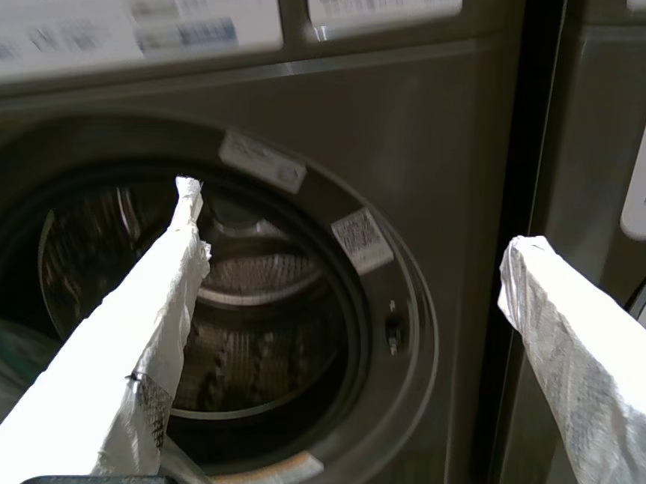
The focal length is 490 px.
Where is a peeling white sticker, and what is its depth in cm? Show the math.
Pixel: (246, 154)
Opposite edges: (222, 144), (302, 180)
Apparent span = sqrt((302 - 222)**2 + (180 - 144)**2) = 88 px
Actual span ~ 6.9 cm
Depth = focal length * actual span / apparent span = 490 * 6.9 / 88 = 38.4 cm
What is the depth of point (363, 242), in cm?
43.9
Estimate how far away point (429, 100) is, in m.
0.35
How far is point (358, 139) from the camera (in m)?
0.36
